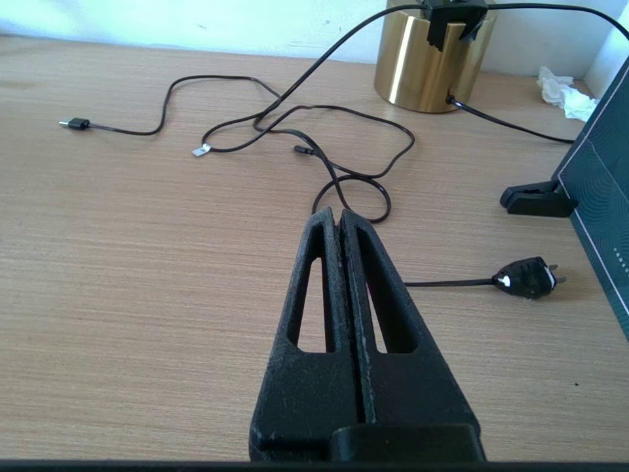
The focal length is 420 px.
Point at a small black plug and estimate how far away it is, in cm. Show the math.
Pixel: (525, 279)
Endpoints: (519, 260), (538, 298)
Apparent span = sqrt((538 - 519)**2 + (298 - 260)**2) = 42 px
Physical span ~ 3.1 cm
Depth = focal length * physical span / apparent span = 420 * 3.1 / 42 = 31.0 cm
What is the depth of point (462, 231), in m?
0.370
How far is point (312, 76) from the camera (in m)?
0.534
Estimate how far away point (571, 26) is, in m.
0.514
